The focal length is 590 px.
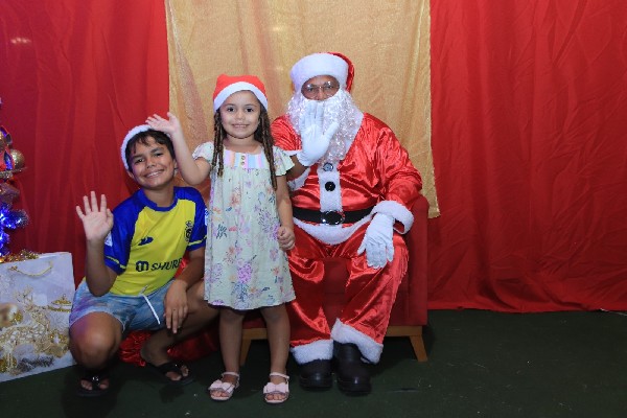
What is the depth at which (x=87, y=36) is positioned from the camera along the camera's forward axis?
9.06ft

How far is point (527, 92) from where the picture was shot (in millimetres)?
3016

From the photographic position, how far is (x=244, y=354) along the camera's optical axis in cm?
251

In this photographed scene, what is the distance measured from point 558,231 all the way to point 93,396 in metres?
2.39

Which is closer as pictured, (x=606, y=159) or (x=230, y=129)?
(x=230, y=129)

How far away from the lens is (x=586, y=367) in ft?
7.79

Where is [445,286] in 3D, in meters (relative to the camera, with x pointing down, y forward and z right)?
(0.42, 3.18, 0.72)

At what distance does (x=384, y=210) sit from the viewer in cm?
239

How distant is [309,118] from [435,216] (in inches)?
38.5

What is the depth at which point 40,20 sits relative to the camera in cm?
272

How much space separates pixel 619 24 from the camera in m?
2.95

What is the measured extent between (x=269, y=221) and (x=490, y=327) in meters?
1.35

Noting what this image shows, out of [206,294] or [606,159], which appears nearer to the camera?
[206,294]

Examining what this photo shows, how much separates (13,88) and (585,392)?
2.77 meters

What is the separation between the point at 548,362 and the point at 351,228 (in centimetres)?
98

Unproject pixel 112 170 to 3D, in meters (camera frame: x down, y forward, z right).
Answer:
(-0.19, 2.88, -0.99)

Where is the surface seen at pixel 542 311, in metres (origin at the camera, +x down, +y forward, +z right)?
(0.54, 3.05, 1.19)

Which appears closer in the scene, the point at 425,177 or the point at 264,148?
the point at 264,148

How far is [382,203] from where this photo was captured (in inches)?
95.9

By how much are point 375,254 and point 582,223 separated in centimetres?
143

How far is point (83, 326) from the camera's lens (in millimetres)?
2096
